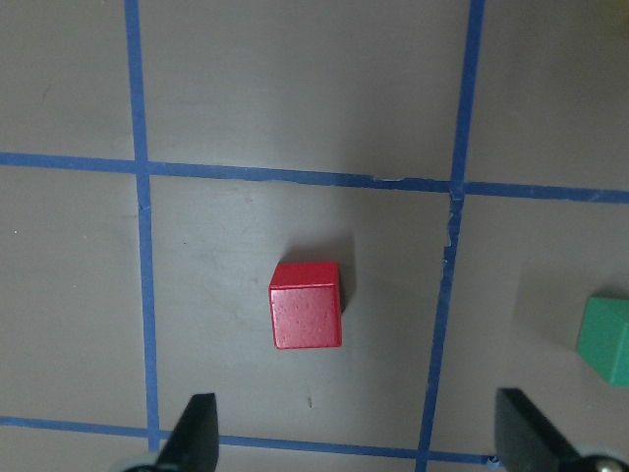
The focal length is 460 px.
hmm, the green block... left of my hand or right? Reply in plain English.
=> Should be right.
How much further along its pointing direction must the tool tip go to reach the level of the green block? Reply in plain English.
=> Looks like 174 millimetres.
